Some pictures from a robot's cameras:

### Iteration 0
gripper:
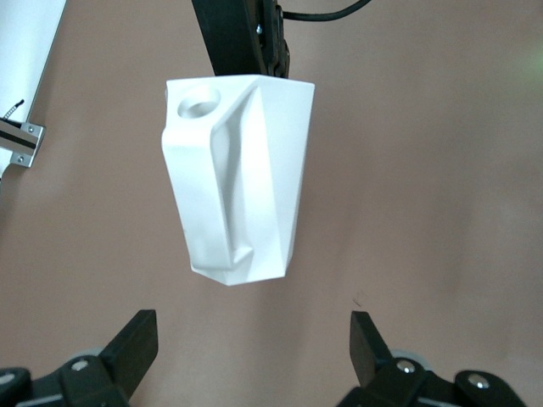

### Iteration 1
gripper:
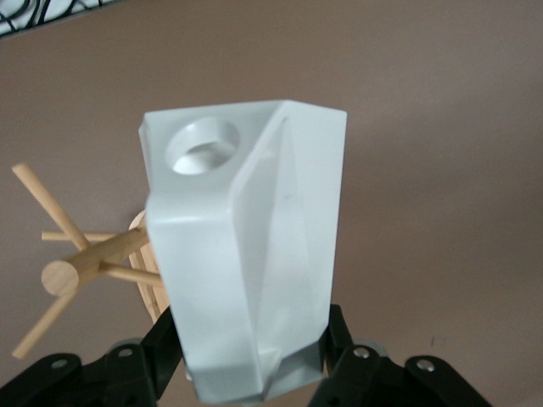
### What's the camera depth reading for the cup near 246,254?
3.5 inches

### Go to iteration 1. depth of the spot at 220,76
19.8 inches

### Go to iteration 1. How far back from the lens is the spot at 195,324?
3.8 inches

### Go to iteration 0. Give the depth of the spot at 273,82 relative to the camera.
5.8 inches

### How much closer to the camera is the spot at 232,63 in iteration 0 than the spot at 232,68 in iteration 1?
12.9 inches

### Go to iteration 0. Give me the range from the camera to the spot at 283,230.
6.6 inches

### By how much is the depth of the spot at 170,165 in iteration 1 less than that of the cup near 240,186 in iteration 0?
2.5 inches

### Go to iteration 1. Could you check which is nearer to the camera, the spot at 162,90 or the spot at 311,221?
the spot at 311,221

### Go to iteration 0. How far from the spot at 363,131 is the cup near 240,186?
20.4 inches

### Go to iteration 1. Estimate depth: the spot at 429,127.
21.2 inches

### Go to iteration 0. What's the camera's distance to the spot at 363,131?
24.3 inches

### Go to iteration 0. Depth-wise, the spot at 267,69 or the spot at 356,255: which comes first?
the spot at 267,69

